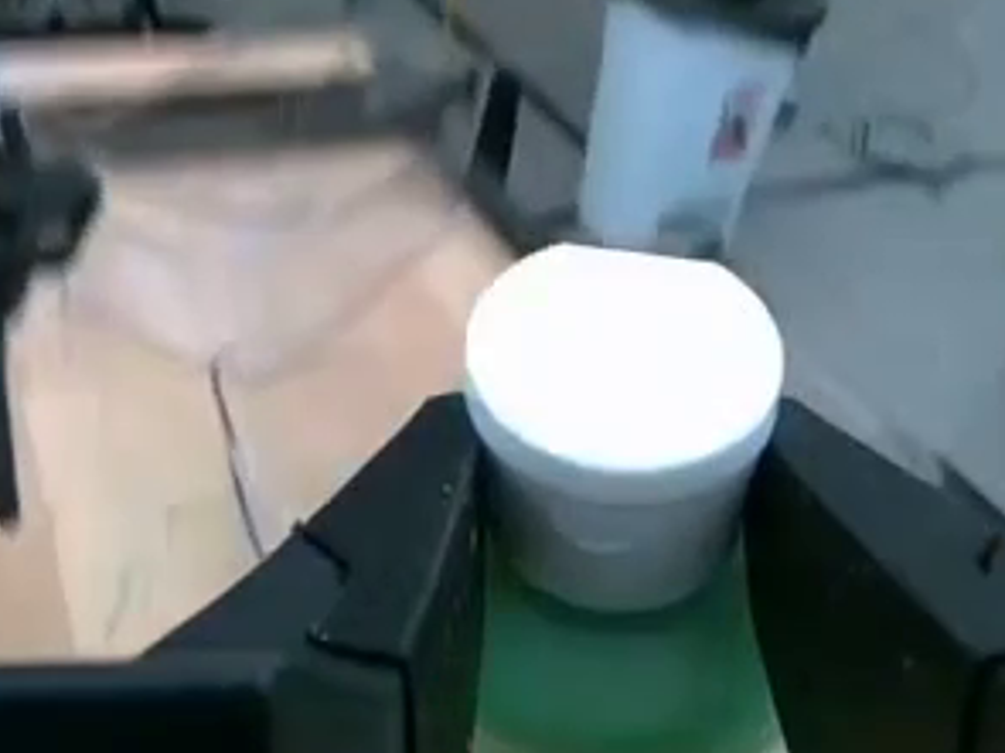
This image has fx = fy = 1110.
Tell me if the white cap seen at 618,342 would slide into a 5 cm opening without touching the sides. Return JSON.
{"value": true}

